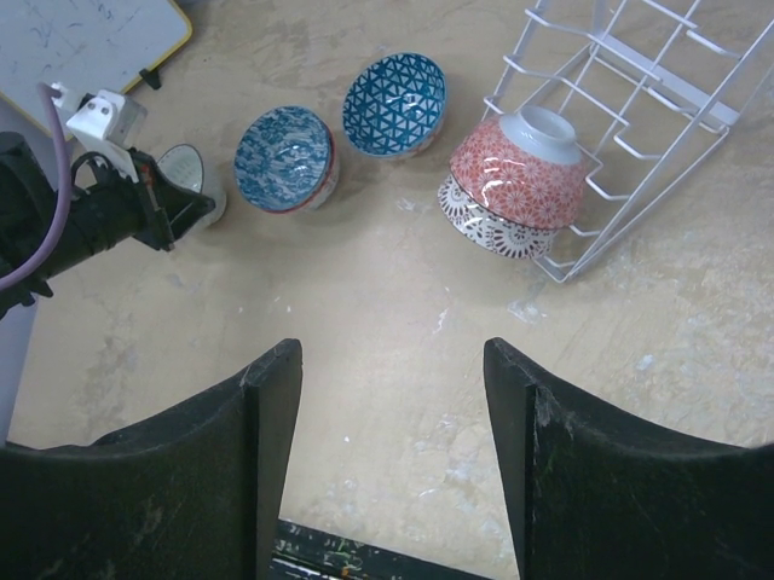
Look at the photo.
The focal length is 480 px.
Measure the gap from the fingertips to the blue bowl near (396, 99). I need it in metres. Just the number. Answer: 0.449
Distance, please: fingertips to the dish rack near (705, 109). I need it in metres. Just the number. Answer: 0.302
